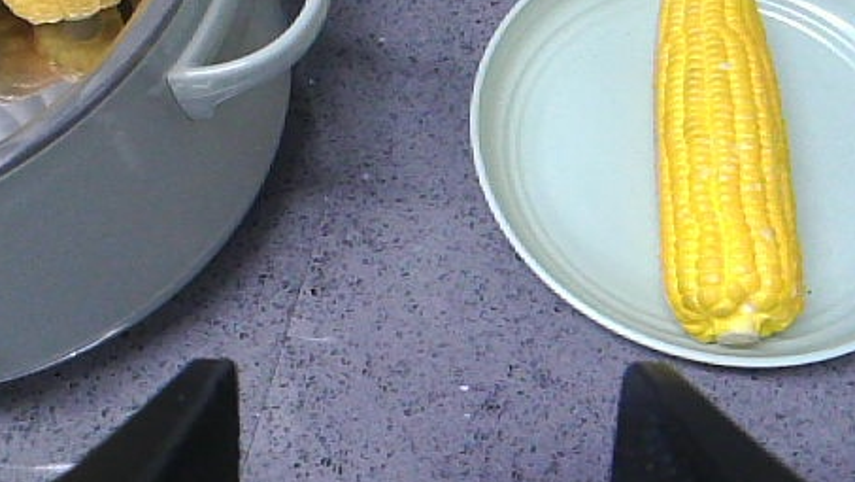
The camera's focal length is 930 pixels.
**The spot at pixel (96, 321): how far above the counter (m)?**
Its height is 0.05 m.

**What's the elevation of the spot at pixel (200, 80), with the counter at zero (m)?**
Its height is 0.12 m.

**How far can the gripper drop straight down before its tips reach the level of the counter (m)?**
The tips are 0.23 m up.

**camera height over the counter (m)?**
It's 0.35 m up.

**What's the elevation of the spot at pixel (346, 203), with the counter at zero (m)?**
Its height is 0.00 m.

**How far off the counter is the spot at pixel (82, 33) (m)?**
Its height is 0.06 m.

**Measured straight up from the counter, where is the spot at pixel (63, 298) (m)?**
Its height is 0.07 m.

